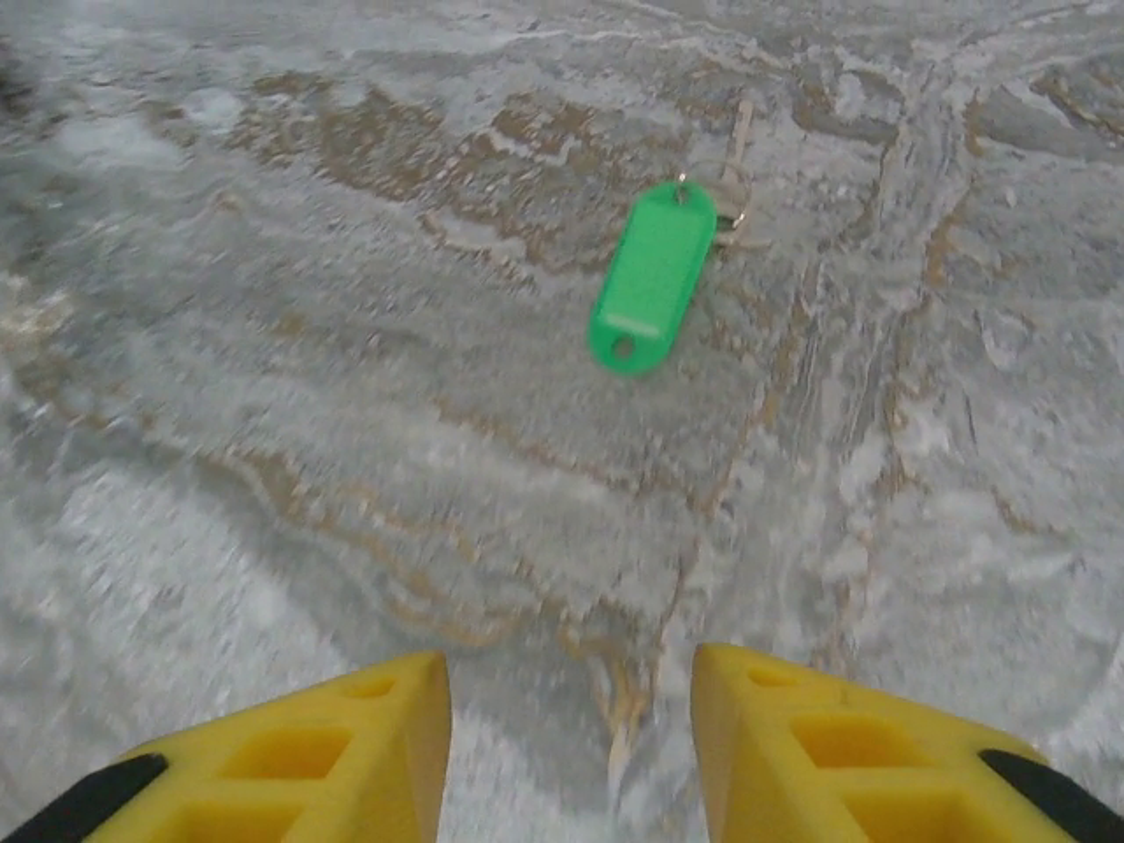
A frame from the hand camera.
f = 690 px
* **length of the green key:** 4.9 cm
* **the green key aperture needed:** 2.2 cm
